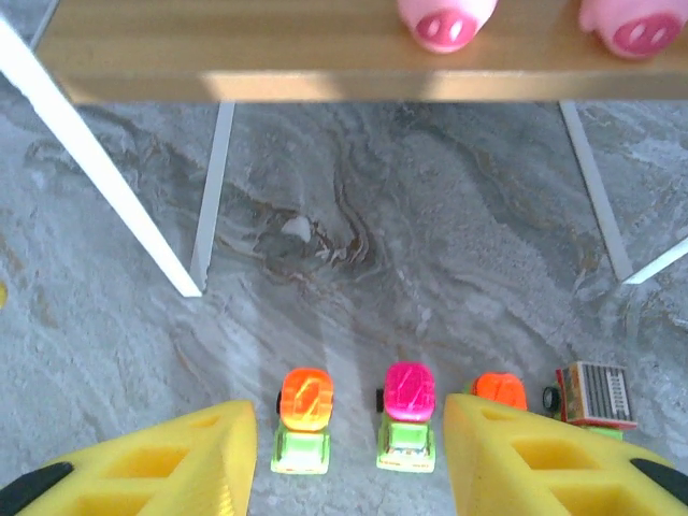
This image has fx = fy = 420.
depth from camera for the orange-topped truck seen at x=304, y=421
Use inches.
About 7.9 inches.

depth from camera for the point at x=572, y=302
Use inches.
About 10.6 inches.

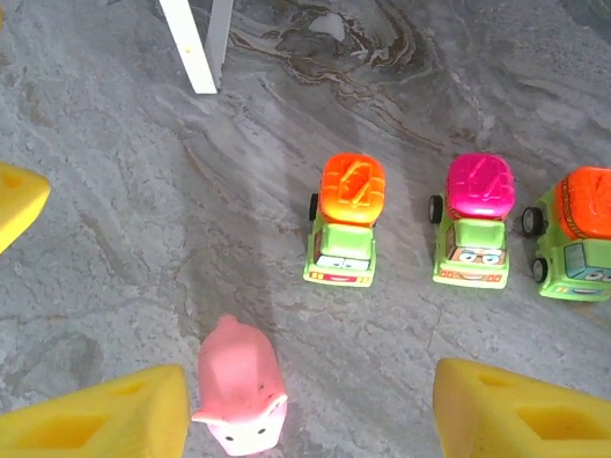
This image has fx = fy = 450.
depth from camera for the grey marbled tabletop seen at x=74, y=167
Use inches.
About 8.9 inches.

depth from camera for the magenta-topped truck seen at x=472, y=220
Use inches.
About 6.9 inches.

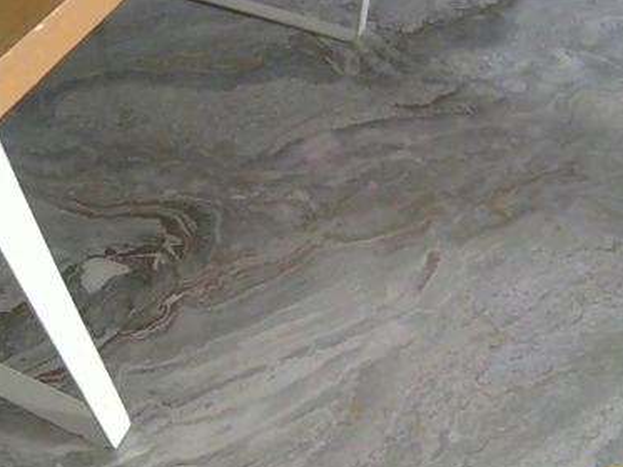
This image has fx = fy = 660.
depth from camera for the point at x=159, y=459
Use inches.
About 9.4 inches.

depth from camera for the point at x=324, y=367
Use inches.
About 10.6 inches.

